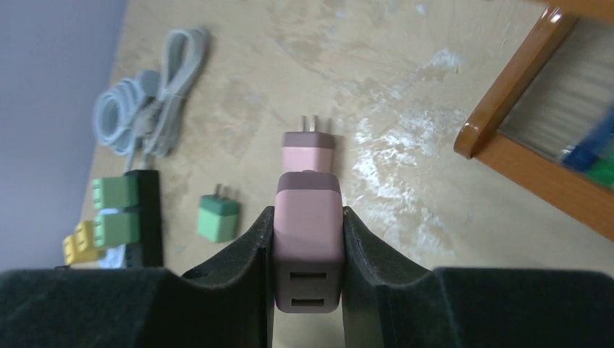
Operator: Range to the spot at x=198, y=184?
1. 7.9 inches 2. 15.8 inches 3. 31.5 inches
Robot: 2
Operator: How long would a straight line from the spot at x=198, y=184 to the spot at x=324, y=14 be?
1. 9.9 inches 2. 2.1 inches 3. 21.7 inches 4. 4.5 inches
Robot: 1
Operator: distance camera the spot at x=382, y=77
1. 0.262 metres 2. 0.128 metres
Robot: 1
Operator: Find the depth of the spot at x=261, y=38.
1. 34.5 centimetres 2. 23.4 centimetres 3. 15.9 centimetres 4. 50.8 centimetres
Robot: 1
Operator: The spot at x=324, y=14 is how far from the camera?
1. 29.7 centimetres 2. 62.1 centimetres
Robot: 1
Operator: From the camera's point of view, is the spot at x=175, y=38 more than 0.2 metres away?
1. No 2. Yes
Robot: 2
